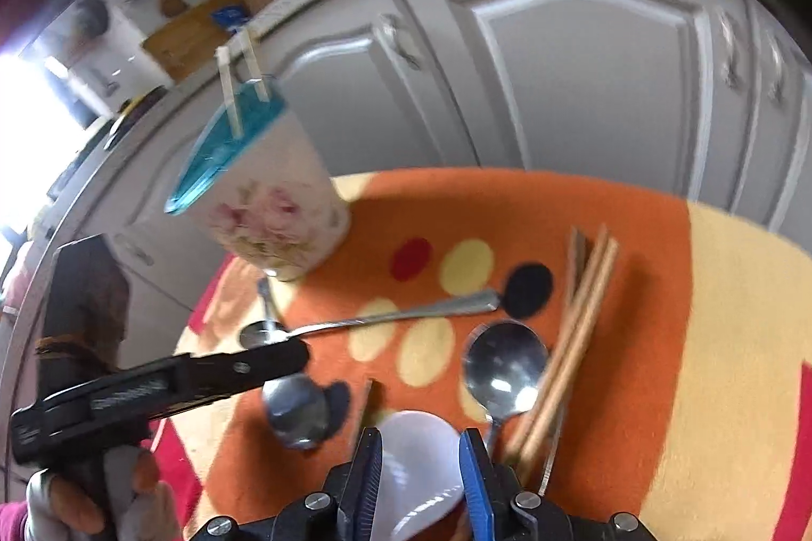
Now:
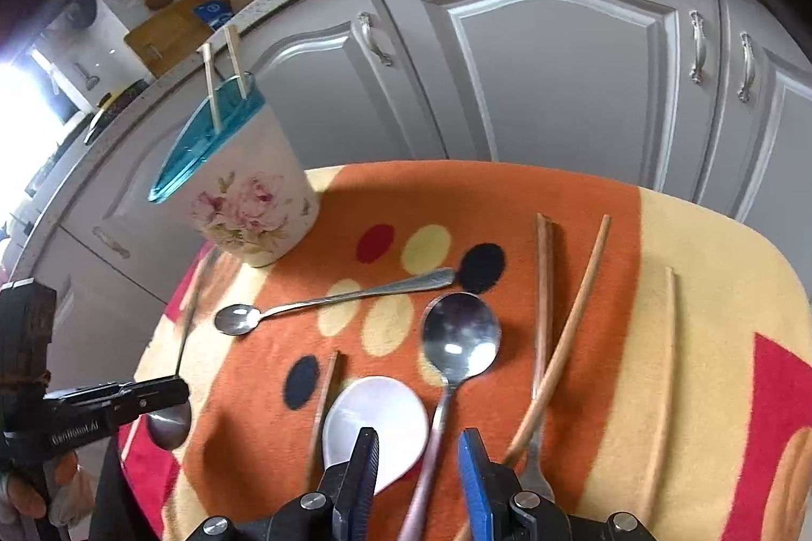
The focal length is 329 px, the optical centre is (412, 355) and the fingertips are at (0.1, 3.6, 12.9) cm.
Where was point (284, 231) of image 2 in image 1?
[312, 244]
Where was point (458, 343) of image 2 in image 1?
[506, 377]
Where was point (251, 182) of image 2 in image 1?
[274, 193]
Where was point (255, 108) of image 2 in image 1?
[278, 113]
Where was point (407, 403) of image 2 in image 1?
[446, 439]
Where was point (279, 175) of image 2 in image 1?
[305, 184]
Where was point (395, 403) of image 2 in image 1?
[434, 439]
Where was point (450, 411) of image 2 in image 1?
[494, 450]
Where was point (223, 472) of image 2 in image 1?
[249, 498]
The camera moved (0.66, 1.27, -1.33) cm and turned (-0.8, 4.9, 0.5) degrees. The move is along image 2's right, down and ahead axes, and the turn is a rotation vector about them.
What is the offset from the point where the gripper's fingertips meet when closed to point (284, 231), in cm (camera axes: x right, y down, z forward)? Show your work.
In image 1: (312, 244)
Lens distortion: too large to triangulate
Depth by eye ≈ 23.4 cm
Right of the camera ≈ -10.2 cm
Down from the camera ≈ -9.9 cm
From the fingertips = (right, down, depth) − fingertips = (-10.2, -9.9, 23.4) − (0.1, 3.6, 12.9) = (-10.3, -13.5, 10.5) cm
Between the fingers? no
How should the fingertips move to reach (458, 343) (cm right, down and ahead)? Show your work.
In image 1: (506, 377)
Lens distortion: small
Without the rotation = (506, 377) rotated by (0.8, -4.9, -0.5) degrees = (476, 371)
Parallax in y = 371 − 343 = 28 px
Pixels from centre = 371 − 355 = 16 px
Depth = (focal length × move down − pixels from centre × move ahead) / parallax = (329 × 1.27 − 16 × (-1.33)) / 28 = (417.83 − (-21.28)) / 28 = 439.11 / 28 = 15.7 cm
Right of the camera = (x − centre x) × depth / focal length = (458 − 412) × 15.7 / 329 = 2.2 cm
Down from the camera = (y − centre y) × depth / focal length = (343 − 355) × 15.7 / 329 = -0.6 cm
From the fingertips = (right, down, depth) − fingertips = (2.2, -0.6, 15.7) − (0.1, 3.6, 12.9) = (2.1, -4.2, 2.8) cm
Between the fingers? no
